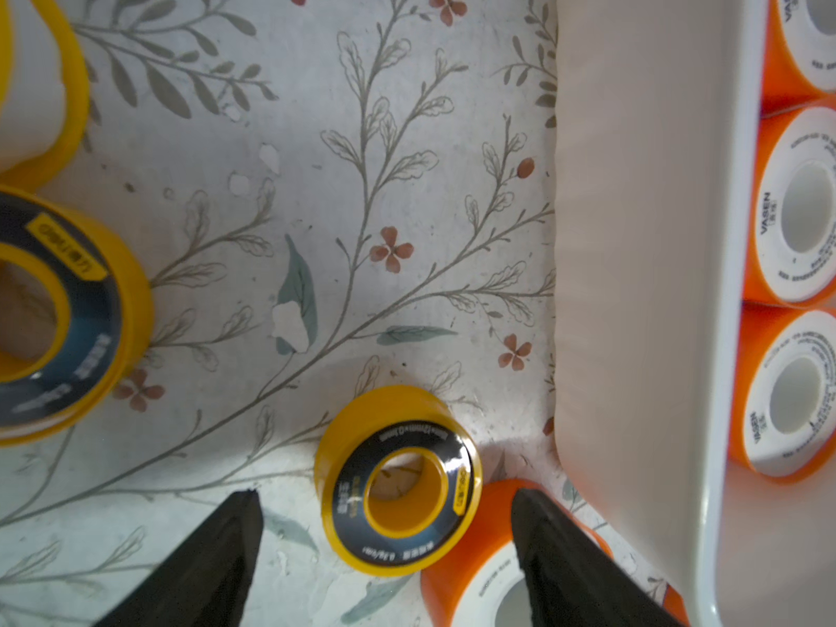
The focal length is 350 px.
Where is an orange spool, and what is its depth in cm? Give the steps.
Pixel: (798, 380)
Edges: (789, 482), (805, 311)
Size in the image = √((805 − 789)² + (482 − 311)²) = 172 px
True size ≈ 7.3 cm
Distance from the camera = focal length × true size / size in the image = 350 × 7.3 / 172 = 14.9 cm
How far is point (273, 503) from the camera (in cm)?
11.9
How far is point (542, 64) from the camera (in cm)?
12.5
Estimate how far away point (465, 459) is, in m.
0.117
